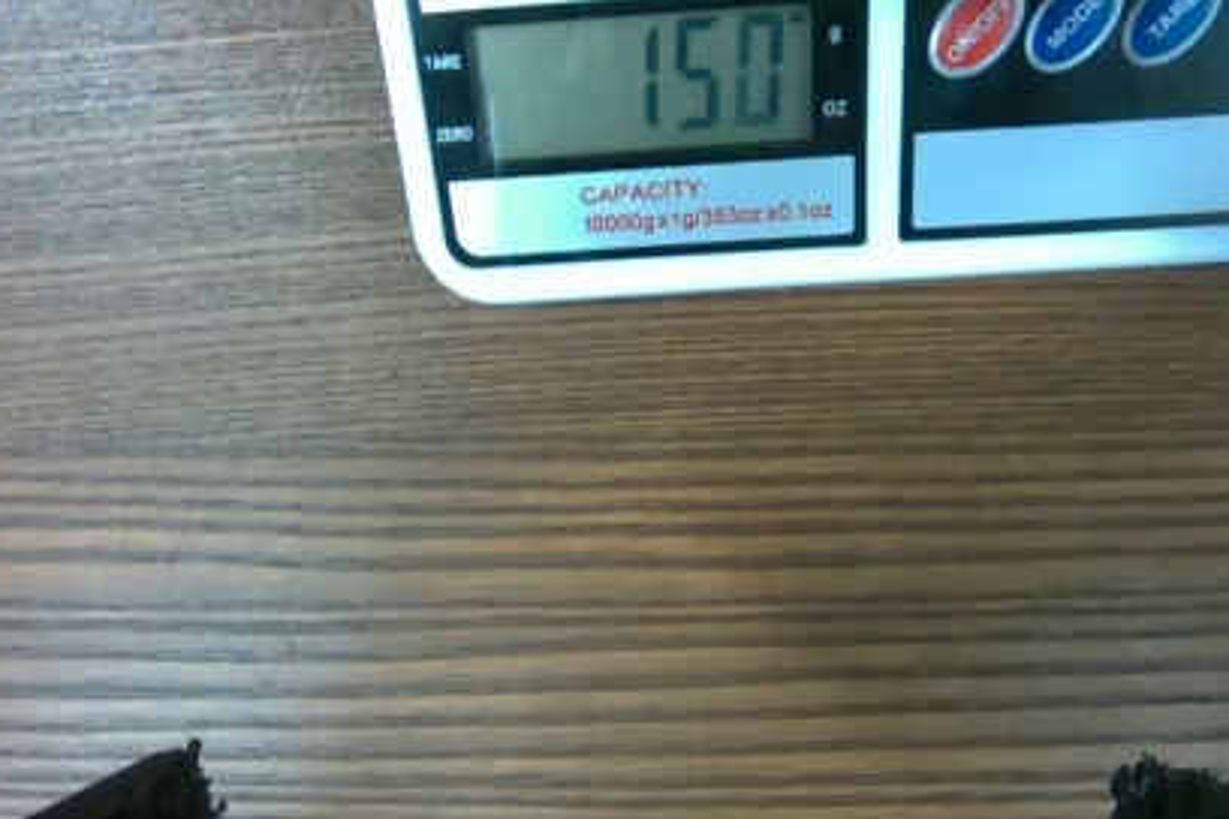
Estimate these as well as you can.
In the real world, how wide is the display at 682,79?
1.9 cm
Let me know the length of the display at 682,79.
5.0 cm
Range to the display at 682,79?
14.9 cm
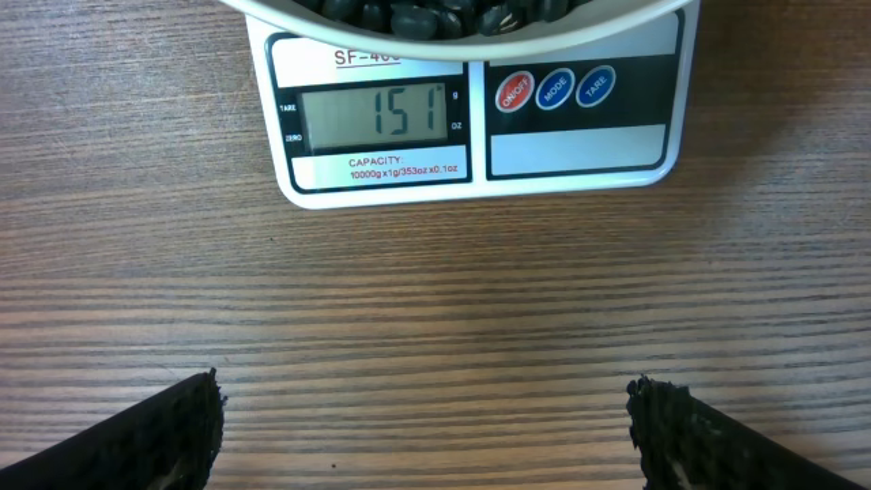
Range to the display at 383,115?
15.8 cm
